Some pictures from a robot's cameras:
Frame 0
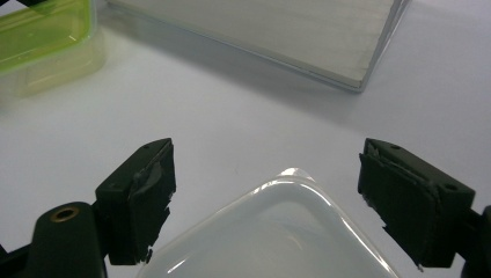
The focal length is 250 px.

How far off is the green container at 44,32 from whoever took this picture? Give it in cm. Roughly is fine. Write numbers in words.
thirty-one centimetres
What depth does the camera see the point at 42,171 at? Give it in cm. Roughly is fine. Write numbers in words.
twenty-five centimetres
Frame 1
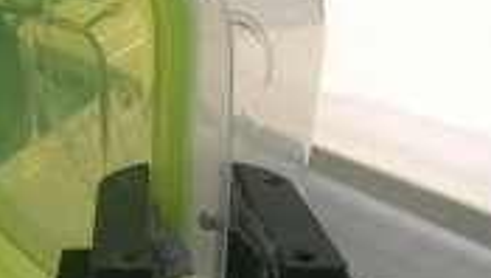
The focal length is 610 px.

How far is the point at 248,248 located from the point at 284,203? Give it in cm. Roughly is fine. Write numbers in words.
one centimetre
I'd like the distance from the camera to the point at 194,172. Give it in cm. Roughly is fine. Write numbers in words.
nine centimetres
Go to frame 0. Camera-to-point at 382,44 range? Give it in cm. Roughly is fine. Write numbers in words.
twenty-one centimetres
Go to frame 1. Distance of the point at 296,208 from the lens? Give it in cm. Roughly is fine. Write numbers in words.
nine centimetres
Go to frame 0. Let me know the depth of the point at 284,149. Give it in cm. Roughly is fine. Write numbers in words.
twenty-three centimetres
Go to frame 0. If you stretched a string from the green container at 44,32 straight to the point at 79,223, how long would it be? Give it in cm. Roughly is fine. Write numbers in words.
thirty-six centimetres
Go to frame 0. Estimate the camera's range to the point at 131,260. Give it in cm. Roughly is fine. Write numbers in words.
seven centimetres
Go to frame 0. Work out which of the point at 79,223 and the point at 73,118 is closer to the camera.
the point at 79,223
